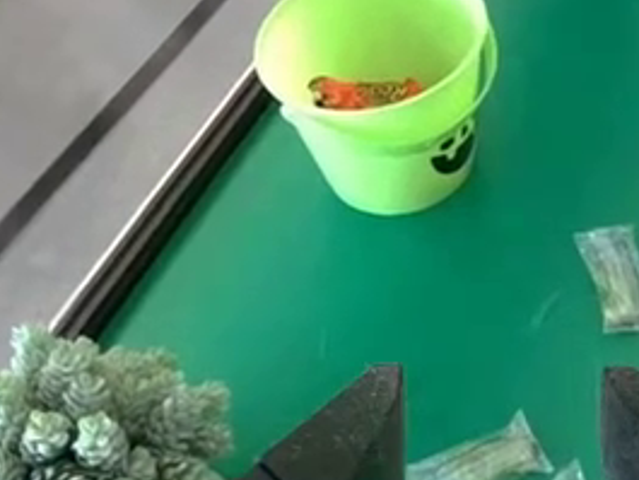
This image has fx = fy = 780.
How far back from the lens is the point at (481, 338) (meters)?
approximately 0.472 meters

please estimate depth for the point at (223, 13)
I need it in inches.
approximately 86.9 inches

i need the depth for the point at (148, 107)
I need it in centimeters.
approximately 203.0 centimeters

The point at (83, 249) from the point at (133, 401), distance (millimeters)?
approximately 1478 millimeters

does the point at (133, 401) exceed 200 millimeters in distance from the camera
yes

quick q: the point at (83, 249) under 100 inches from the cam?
yes

